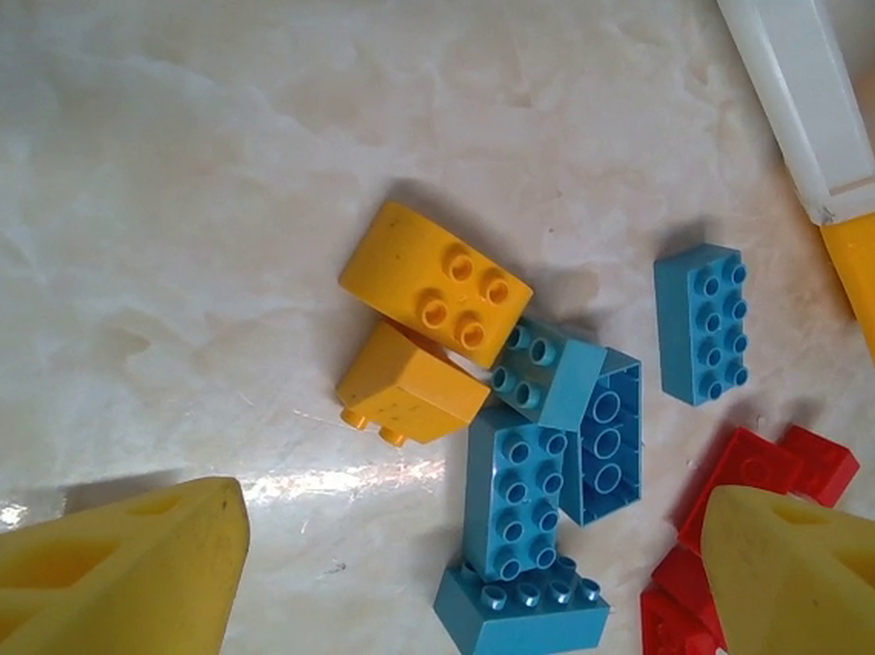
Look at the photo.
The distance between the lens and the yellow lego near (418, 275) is seven inches.
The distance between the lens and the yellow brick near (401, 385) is seven inches.
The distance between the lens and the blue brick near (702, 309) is ten inches.
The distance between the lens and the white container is eleven inches.
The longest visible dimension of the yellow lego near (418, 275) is two inches.
